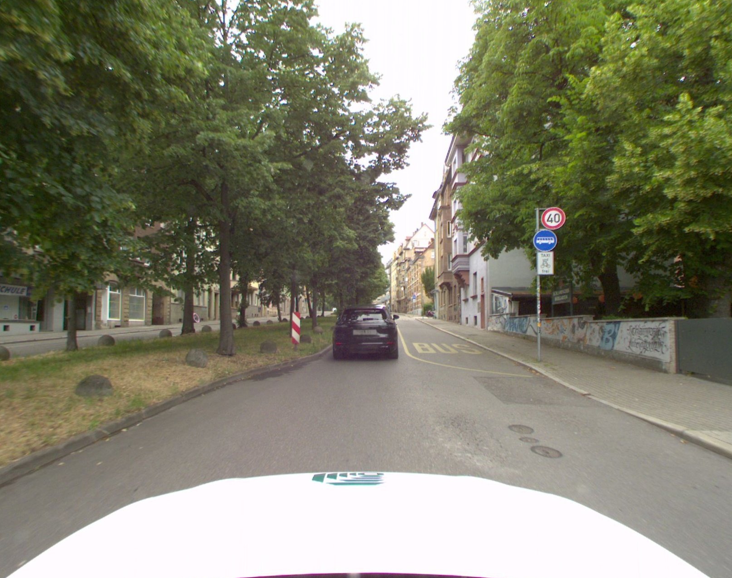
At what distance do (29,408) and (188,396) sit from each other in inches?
97.7

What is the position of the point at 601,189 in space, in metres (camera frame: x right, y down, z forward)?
(6.20, -2.59, 12.13)

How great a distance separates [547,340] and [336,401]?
1289 centimetres

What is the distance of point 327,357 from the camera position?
1381 centimetres

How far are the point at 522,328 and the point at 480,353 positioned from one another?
6971mm

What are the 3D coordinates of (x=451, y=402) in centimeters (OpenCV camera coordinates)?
(137, 184, 721)

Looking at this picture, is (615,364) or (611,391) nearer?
(611,391)

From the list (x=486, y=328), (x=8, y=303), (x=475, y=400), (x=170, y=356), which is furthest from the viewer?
(x=486, y=328)

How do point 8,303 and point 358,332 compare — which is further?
point 8,303

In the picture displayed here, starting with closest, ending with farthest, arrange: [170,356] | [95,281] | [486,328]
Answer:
[95,281]
[170,356]
[486,328]

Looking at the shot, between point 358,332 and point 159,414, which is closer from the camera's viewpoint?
point 159,414

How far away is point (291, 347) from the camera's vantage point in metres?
14.4

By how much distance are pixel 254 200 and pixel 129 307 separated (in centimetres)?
2743

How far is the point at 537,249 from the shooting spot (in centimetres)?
1250

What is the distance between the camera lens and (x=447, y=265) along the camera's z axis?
142ft

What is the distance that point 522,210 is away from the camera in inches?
564

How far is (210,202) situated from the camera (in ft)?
36.7

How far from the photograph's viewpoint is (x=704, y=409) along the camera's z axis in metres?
6.70

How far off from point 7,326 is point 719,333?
27.5 m

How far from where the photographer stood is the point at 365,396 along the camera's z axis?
298 inches

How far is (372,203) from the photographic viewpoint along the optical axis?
38.5 feet

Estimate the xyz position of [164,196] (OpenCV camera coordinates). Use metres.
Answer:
(-4.33, -1.95, 9.30)

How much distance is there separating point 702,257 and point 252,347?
40.6ft
